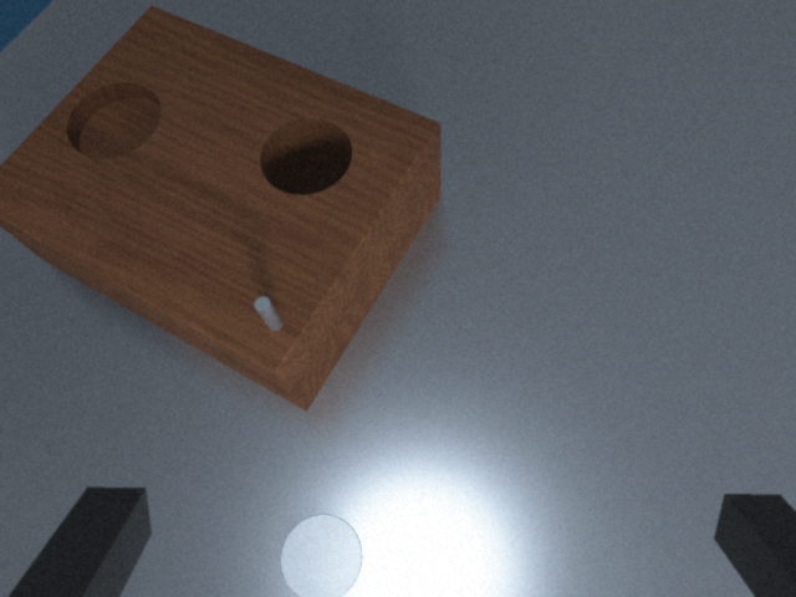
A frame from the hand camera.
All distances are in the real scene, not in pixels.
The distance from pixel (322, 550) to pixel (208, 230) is 105 mm.
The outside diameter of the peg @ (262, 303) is 4 mm.
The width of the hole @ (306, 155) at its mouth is 30 mm.
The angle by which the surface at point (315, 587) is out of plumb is 90°.
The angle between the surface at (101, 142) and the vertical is 90°.
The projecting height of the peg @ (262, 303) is 15 mm.
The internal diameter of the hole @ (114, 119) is 33 mm.
